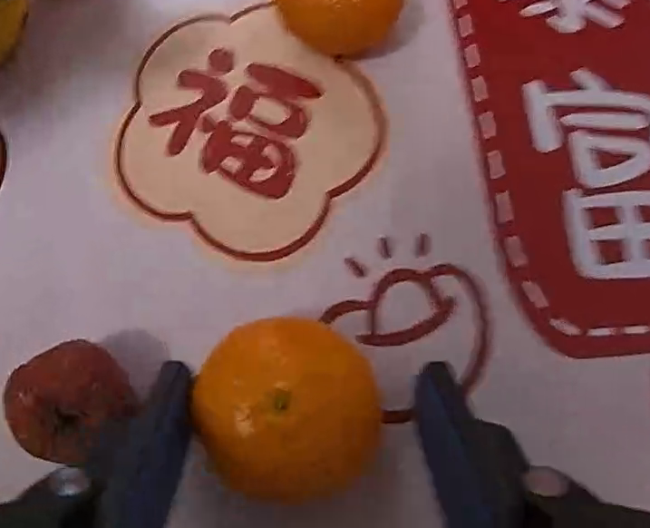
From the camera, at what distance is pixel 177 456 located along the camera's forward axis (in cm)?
10.0

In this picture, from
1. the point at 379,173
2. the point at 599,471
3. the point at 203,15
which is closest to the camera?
the point at 599,471

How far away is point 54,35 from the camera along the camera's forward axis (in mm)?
170

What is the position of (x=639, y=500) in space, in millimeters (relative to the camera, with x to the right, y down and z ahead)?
(82, 63, 119)

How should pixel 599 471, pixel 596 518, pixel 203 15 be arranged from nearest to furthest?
pixel 596 518 → pixel 599 471 → pixel 203 15

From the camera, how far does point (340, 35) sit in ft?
0.475

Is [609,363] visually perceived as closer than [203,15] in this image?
Yes

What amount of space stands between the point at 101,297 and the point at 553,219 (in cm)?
12.5

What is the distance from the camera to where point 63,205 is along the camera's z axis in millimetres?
149

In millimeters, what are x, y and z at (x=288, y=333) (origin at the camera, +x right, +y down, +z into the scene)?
(-7, 13, 106)

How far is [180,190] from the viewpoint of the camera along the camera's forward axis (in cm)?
14.9

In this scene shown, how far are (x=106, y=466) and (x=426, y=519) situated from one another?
7.7 centimetres

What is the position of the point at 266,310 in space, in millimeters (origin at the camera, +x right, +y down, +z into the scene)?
(-14, 12, 138)

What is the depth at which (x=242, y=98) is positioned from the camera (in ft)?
0.520

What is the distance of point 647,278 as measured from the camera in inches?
5.42

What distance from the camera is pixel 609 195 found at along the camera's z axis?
0.478ft

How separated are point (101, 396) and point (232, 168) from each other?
72 mm

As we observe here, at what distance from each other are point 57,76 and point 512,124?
14.8 centimetres

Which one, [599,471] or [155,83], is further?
[155,83]

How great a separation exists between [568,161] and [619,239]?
1.08 inches

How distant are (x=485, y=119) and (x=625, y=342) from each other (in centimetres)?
7.5

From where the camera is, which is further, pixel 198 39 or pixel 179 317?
pixel 198 39

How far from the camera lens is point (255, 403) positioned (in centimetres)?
10.0
